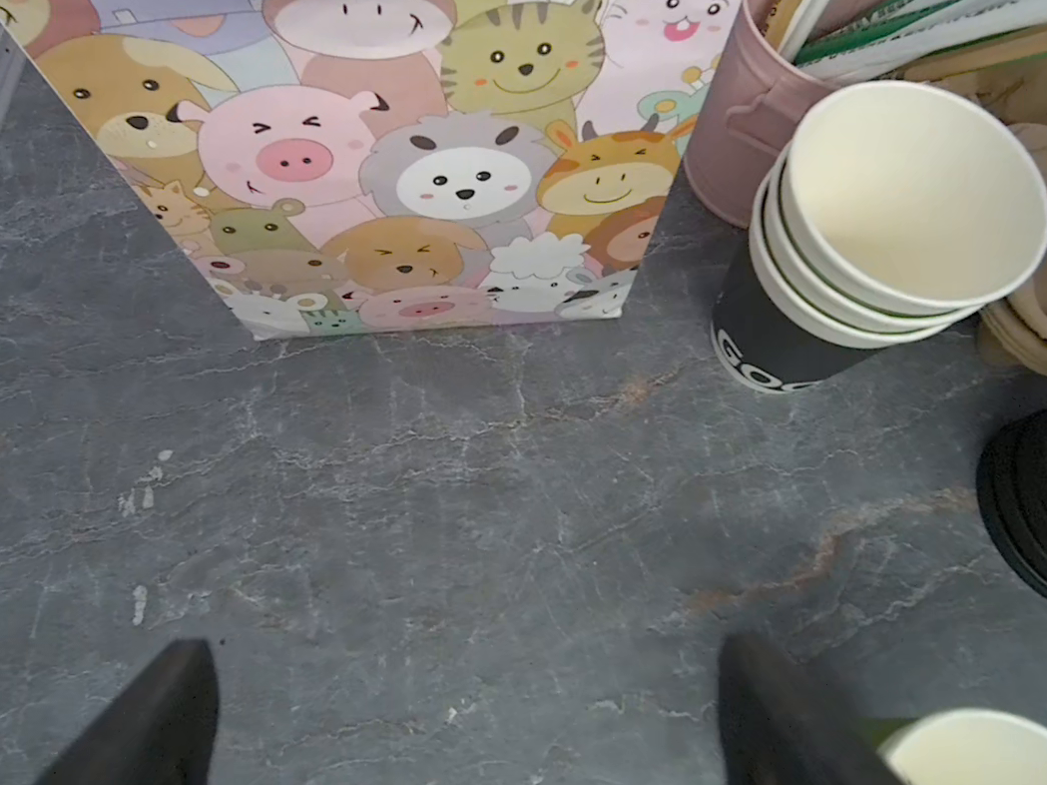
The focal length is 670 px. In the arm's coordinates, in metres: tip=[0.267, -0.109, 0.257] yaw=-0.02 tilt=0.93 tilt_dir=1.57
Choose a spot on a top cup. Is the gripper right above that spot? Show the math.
Top cup: at (916, 209)
Where the gripper would land: (459, 670)
Error right in the image ≈ 0.185 m
Error up in the image ≈ 0.153 m
Image right, in the arm's axes = (cos(yaw), sin(yaw)) = (cos(-0.02), sin(-0.02)) = (1.000, -0.020)
Image up, in the arm's axes = (-sin(yaw), cos(yaw)) = (0.020, 1.000)
Move = error right × image right + error up × image up = 0.185 × (1.000, -0.020) + 0.153 × (0.020, 1.000) = (0.188, 0.149) m
New position = tip + move = (0.267, -0.109) + (0.188, 0.149) = (0.455, 0.040) m
Length of the move = √(0.188² + 0.149²) = 0.240 m
Lined up (within 0.02 m)? 0.240 ≥ 0.02, so no
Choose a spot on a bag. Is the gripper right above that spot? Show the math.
Bag: at (377, 17)
Where the gripper would land: (459, 670)
Error right in the image ≈ -0.020 m
Error up in the image ≈ 0.159 m
Image right, in the arm's axes = (cos(yaw), sin(yaw)) = (cos(-0.02), sin(-0.02)) = (1.000, -0.020)
Image up, in the arm's axes = (-sin(yaw), cos(yaw)) = (0.020, 1.000)
Move = error right × image right + error up × image up = -0.020 × (1.000, -0.020) + 0.159 × (0.020, 1.000) = (-0.017, 0.159) m
New position = tip + move = (0.267, -0.109) + (-0.017, 0.159) = (0.250, 0.050) m
Length of the move = √((-0.017)² + 0.159²) = 0.160 m
Lined up (within 0.02 m)? 0.160 ≥ 0.02, so no
